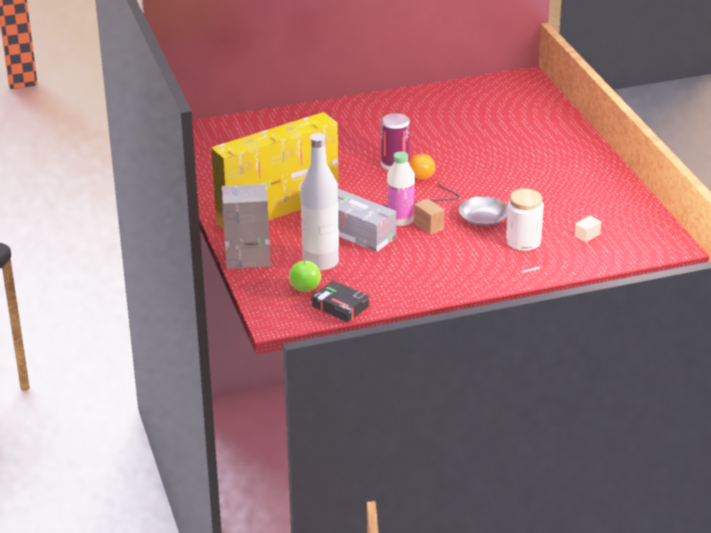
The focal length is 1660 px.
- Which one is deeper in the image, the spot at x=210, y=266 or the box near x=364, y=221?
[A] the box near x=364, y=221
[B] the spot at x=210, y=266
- B
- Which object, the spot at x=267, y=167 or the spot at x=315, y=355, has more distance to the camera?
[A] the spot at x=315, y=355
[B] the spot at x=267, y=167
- B
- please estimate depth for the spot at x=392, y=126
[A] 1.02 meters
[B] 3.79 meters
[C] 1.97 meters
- B
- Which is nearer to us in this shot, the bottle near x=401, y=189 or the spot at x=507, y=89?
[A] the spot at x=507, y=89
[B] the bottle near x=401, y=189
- B
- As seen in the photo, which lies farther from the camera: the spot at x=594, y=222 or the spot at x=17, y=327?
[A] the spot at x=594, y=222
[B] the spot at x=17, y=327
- B
